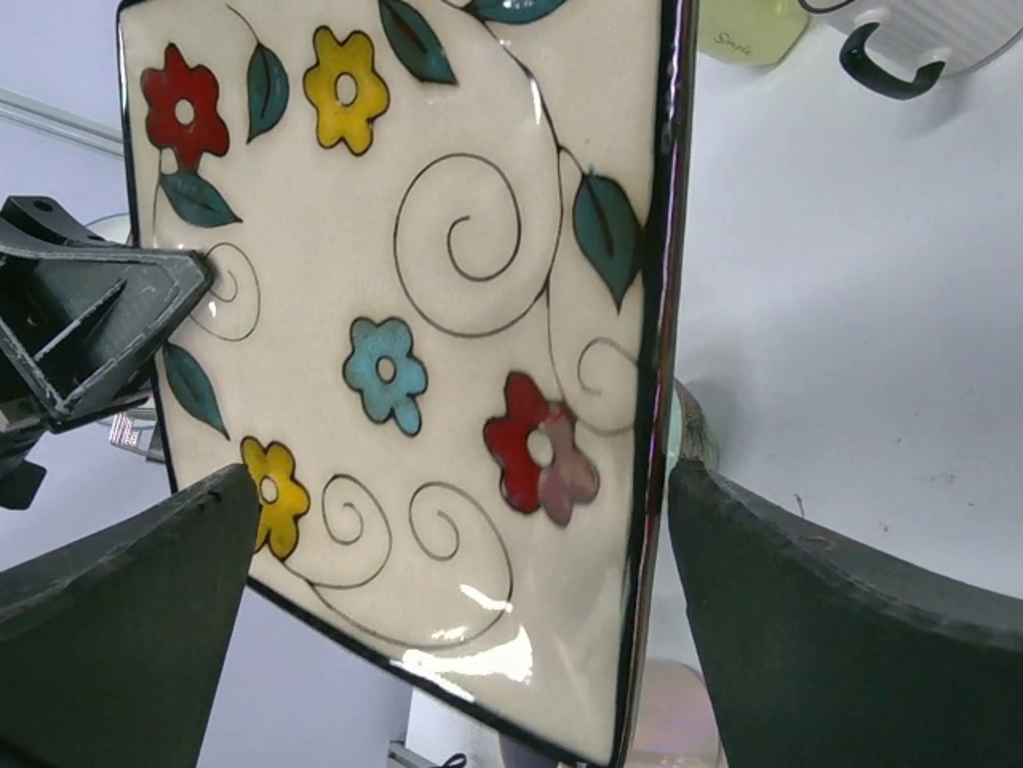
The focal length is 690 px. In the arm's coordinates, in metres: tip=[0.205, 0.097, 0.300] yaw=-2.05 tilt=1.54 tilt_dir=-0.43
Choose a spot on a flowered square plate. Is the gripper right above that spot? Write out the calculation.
Flowered square plate: pixel (408, 156)
Spot straight below the gripper: (608, 506)
Error right in the picture: about 0.013 m (measured in the arm's xy plane; from this camera angle, the point appears left of the landing spot)
Error up in the picture: about 0.084 m
Picture right, in the arm's axes = (cos(yaw), sin(yaw)) = (cos(-2.05), sin(-2.05)) = (-0.461, -0.887)
Picture up, in the arm's axes = (-sin(yaw), cos(yaw)) = (0.887, -0.461)
Move = error right * picture right + error up * picture up = 0.013 * (-0.461, -0.887) + 0.084 * (0.887, -0.461) = (0.069, -0.050) m
Target = tip + move = (0.205, 0.097) + (0.069, -0.050) = (0.274, 0.047) m
Distance to move = sqrt(0.069^2 + (-0.050)^2) = 0.085 m
Lined up (within 0.02 m)? 0.085 >= 0.02, so no
